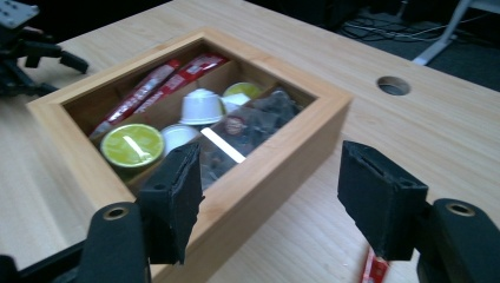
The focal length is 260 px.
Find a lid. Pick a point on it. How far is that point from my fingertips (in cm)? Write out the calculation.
Where the fingertips would meet: at (269, 156), depth ≈ 11.2 cm
Lid: at (132, 144), depth ≈ 23.8 cm
Ahead = object depth − fingertip depth = 23.8 − 11.2 = 12.6 cm
Right of the fingertips ≈ -11.8 cm
Down from the fingertips ≈ -0.4 cm
Straight-line distance = √(ahead² + right² + down²) = √(12.6² + (-11.8)² + (-0.4)²) = 17.3 cm
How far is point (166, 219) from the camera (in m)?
0.068
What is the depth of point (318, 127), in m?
0.227
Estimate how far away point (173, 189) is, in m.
0.070
